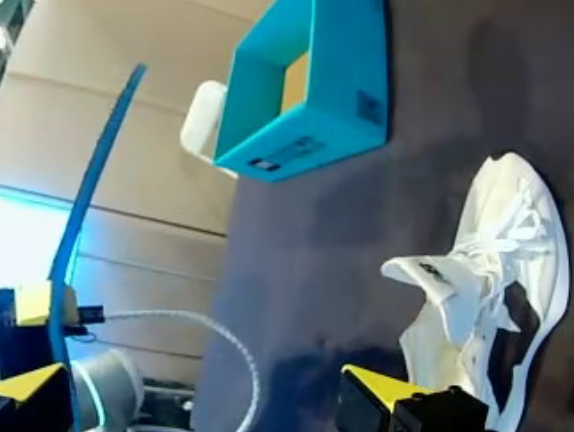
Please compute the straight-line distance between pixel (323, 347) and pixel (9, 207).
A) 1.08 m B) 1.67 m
B)
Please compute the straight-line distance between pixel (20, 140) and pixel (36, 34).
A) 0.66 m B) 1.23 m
A)
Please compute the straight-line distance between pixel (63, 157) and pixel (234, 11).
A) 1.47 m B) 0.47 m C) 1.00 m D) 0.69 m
A)
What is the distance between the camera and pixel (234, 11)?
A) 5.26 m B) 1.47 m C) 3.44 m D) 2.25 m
D)
